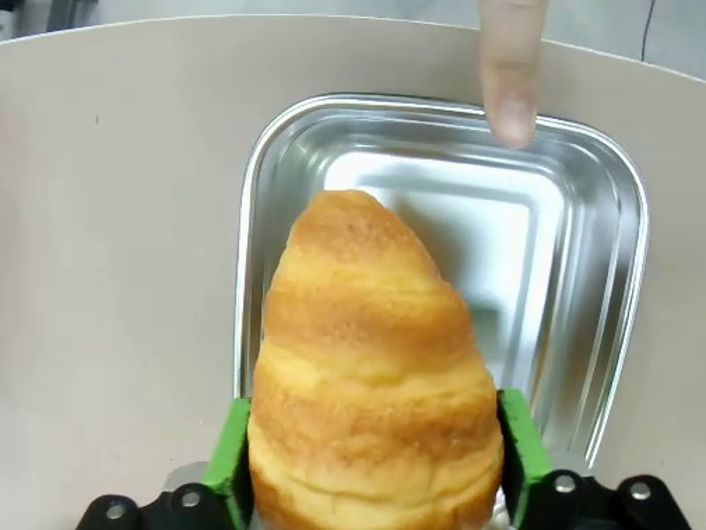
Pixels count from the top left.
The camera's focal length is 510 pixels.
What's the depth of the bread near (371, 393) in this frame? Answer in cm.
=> 9.8 cm
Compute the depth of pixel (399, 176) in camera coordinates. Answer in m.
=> 0.197 m
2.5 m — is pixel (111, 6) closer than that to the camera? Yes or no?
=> Yes
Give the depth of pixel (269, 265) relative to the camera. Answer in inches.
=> 6.7 in
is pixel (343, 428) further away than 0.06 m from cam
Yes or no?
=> Yes
